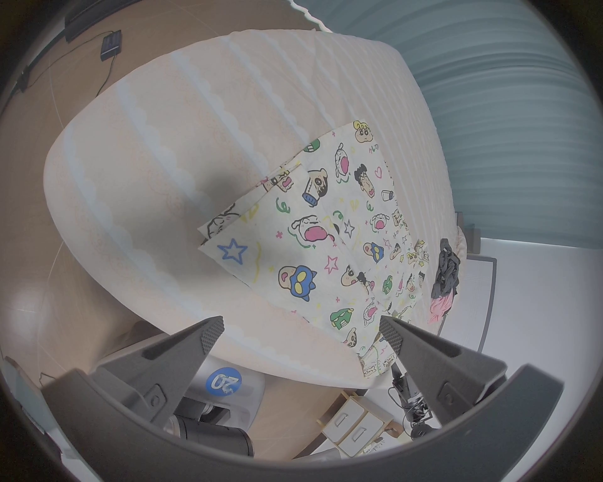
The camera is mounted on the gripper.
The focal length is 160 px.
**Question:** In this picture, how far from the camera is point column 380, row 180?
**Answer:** 29.2cm

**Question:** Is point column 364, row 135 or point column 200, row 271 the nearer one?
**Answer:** point column 200, row 271

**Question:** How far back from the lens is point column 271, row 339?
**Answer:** 18.3cm

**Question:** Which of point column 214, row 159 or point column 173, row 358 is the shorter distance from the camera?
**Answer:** point column 173, row 358

